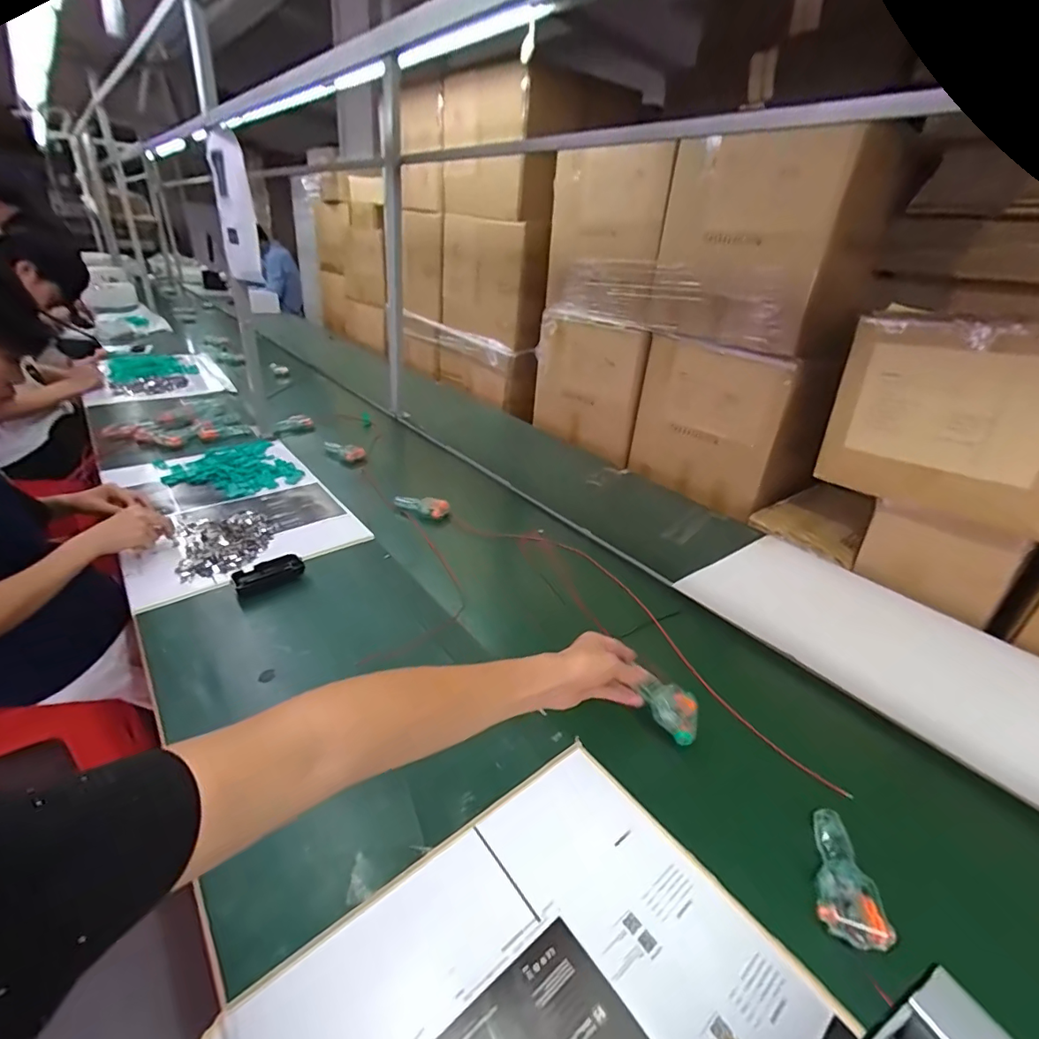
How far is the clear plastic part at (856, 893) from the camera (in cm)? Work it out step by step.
Edges: (820, 808), (880, 952)
True size: about 15.9 cm
Size in pixels = sqrt((880 - 820)^2 + (952 - 808)^2) = 156 px
Focal length: about 500 px
Distance = focal length * true size / size in pixels = 500 * 15.9 / 156 = 51.0 cm
